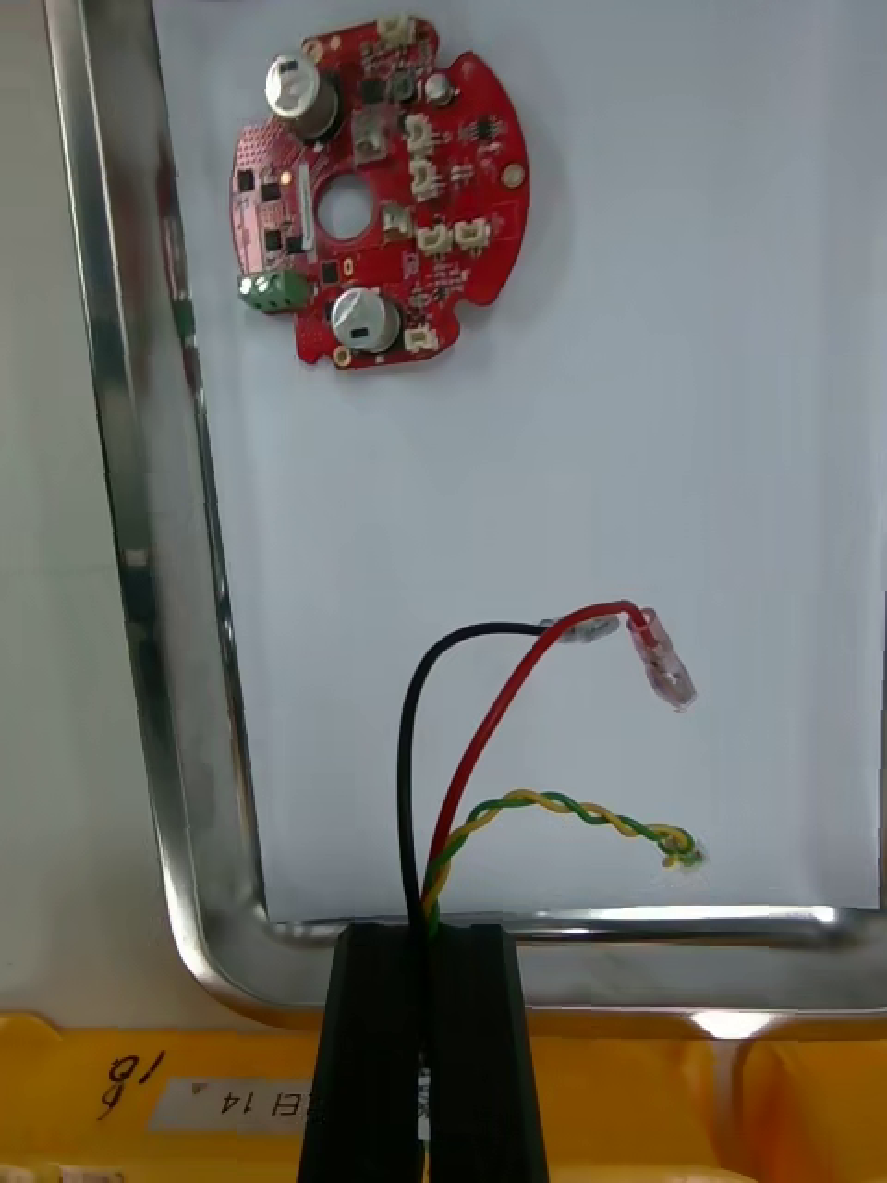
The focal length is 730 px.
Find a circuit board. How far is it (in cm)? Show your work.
Position in the image: (448, 178)
Opposite edges: (232, 210), (527, 174)
Apparent size = √((527 - 232)² + (210 - 174)²) = 297 px
Physical size ≈ 8.9 cm
Depth = focal length · physical size / apparent size = 730 · 8.9 / 297 = 21.9 cm
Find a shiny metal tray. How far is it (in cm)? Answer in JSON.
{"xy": [121, 174], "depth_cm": 19.9}
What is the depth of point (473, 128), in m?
0.197
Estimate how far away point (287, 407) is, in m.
0.230
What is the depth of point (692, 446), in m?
0.222
